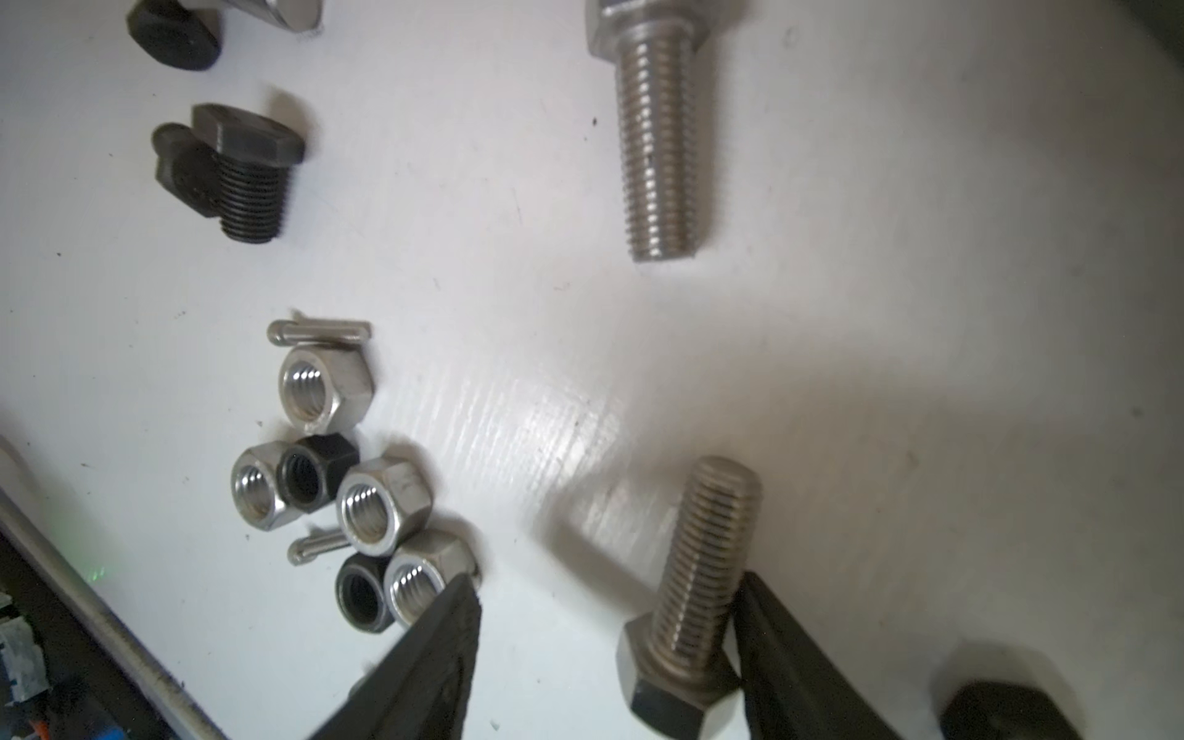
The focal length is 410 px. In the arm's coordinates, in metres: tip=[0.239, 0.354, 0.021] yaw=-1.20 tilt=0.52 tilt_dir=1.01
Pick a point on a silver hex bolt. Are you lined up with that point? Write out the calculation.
Silver hex bolt: at (695, 577)
Spot straight below the gripper: (619, 563)
Error right in the picture ~ 0.020 m
Error up in the picture ~ 0.007 m, after correcting for the viewing angle (in raw pixels, the point is below the landing spot)
Picture right, in the arm's axes = (cos(yaw), sin(yaw)) = (cos(-1.20), sin(-1.20)) = (0.362, -0.932)
Picture up, in the arm's axes = (-sin(yaw), cos(yaw)) = (0.932, 0.362)
Move = error right * picture right + error up * picture up = 0.020 * (0.362, -0.932) + 0.007 * (0.932, 0.362) = (0.014, -0.016) m
New position = tip + move = (0.239, 0.354) + (0.014, -0.016) = (0.253, 0.338) m
Distance to move = sqrt(0.014**2 + (-0.016)**2) = 0.021 m
Lined up (within 0.02 m)? 0.021 >= 0.02, so no
